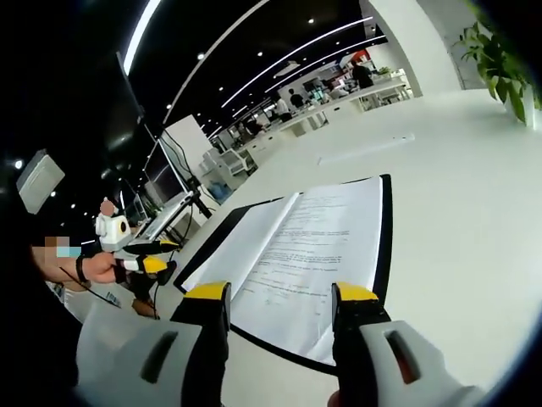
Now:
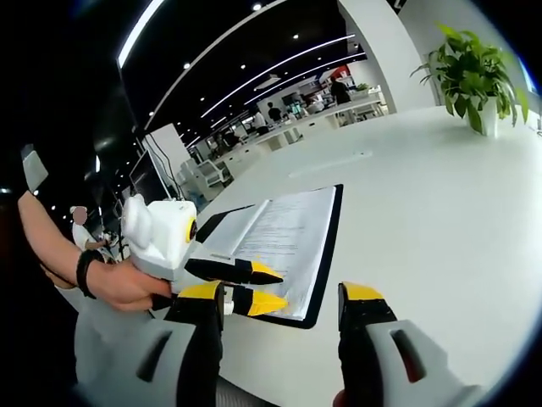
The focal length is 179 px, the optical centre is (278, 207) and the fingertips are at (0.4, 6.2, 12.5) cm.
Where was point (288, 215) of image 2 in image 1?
[326, 212]
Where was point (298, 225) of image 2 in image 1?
[341, 227]
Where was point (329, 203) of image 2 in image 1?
[378, 198]
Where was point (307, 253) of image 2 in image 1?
[357, 260]
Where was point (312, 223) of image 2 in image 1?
[358, 223]
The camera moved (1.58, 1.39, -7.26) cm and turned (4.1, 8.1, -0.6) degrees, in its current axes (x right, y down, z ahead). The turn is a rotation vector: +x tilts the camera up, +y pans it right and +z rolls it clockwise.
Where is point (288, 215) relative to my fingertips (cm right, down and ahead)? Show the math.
Match in image 1: (326, 212)
Lens distortion: small
Without the rotation = (326, 212) rotated by (-4.1, -8.1, 0.6) degrees = (300, 225)
Disparity in x = 300 − 288 = 12 px
Pixels from centre = 300 − 278 = 22 px
Depth = (focal length × move right − pixels from centre × move ahead) / disparity = (179 × 1.58 − 22 × (-7.26)) / 12 = (282.82 − (-159.72)) / 12 = 442.54 / 12 = 36.9 cm
Right of the camera = (x − centre x) × depth / focal length = (288 − 278) × 36.9 / 179 = 2.1 cm
Down from the camera = (y − centre y) × depth / focal length = (215 − 207) × 36.9 / 179 = 1.6 cm
From the fingertips = (right, down, depth) − fingertips = (2.1, 1.6, 36.9) − (0.4, 6.2, 12.5) = (1.7, -4.6, 24.4) cm
Is that point where the fingertips would close? no
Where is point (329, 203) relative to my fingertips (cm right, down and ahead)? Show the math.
Match in image 1: (378, 198)
Lens distortion: too large to triangulate
Depth by eye ≈ 34.4 cm
Right of the camera ≈ 10.2 cm
Down from the camera ≈ -0.9 cm
From the fingertips = (right, down, depth) − fingertips = (10.2, -0.9, 34.4) − (0.4, 6.2, 12.5) = (9.8, -7.1, 21.9) cm
Is that point where the fingertips would close? no
